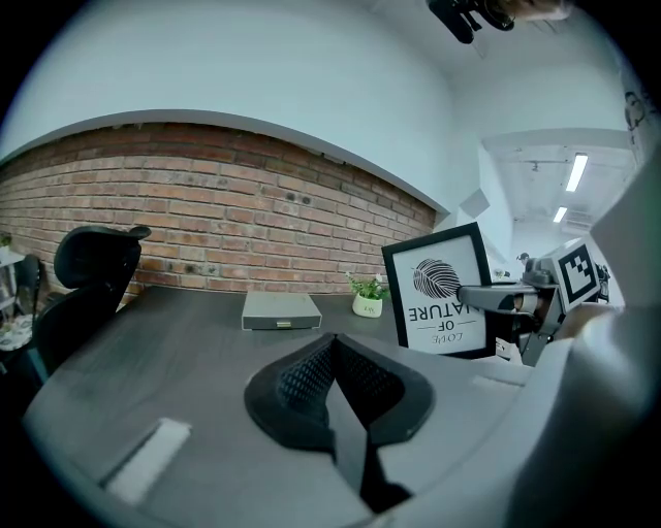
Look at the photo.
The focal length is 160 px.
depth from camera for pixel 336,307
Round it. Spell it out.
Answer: sixty-six centimetres
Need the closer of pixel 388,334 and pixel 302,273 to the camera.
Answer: pixel 388,334
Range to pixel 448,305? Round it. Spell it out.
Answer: twenty centimetres
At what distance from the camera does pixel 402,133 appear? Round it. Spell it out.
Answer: sixty-four centimetres
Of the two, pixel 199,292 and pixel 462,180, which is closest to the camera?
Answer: pixel 199,292
